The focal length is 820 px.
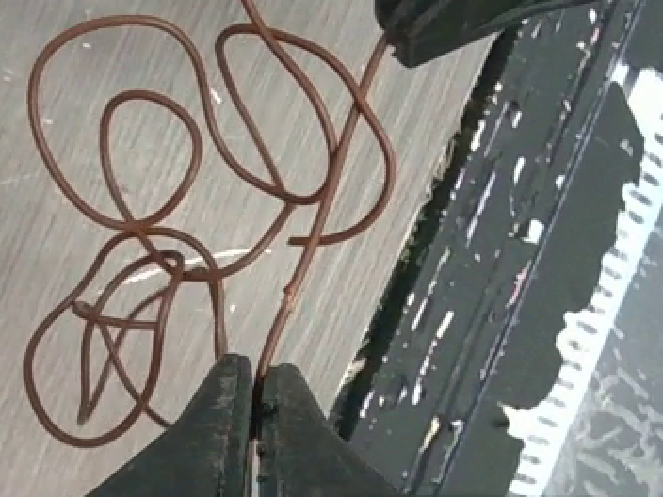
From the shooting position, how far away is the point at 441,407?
421mm

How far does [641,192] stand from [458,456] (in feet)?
0.57

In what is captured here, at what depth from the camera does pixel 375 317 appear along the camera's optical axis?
40.2 cm

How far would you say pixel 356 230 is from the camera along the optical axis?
384mm

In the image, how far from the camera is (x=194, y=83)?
0.35 metres

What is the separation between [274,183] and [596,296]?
0.20 metres

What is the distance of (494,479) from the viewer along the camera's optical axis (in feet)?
1.44

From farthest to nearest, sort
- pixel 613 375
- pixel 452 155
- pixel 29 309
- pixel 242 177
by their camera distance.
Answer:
pixel 613 375 > pixel 452 155 > pixel 242 177 > pixel 29 309

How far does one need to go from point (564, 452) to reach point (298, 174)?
0.22m

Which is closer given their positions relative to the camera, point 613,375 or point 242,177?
point 242,177

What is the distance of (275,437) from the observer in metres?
0.10

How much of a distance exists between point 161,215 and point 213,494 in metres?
0.27

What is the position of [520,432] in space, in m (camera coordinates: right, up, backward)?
(0.100, -0.098, -0.442)

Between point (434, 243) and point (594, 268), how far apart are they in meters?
0.10

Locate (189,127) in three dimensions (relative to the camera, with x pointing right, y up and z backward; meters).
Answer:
(-0.062, 0.052, -0.348)

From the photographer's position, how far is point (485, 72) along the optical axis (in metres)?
0.42

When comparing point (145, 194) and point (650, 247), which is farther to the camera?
point (650, 247)

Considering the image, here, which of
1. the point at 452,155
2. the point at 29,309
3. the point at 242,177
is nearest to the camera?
the point at 29,309

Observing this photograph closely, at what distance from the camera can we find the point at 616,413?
0.47 meters

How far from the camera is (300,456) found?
0.310 ft

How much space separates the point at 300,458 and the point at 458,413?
1.126 feet

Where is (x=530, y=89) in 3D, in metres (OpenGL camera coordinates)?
(0.099, 0.080, -0.423)
